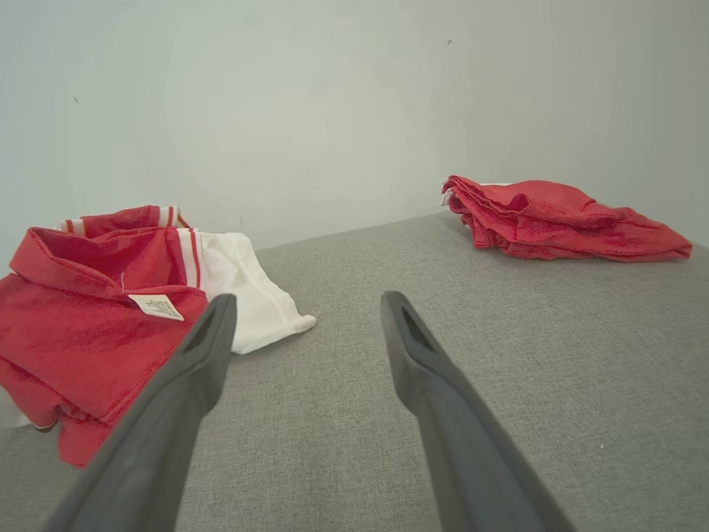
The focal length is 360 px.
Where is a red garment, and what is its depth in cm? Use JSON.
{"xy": [70, 346], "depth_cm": 22.5}
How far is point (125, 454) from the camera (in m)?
0.061
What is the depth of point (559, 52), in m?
0.518
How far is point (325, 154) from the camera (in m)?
0.581
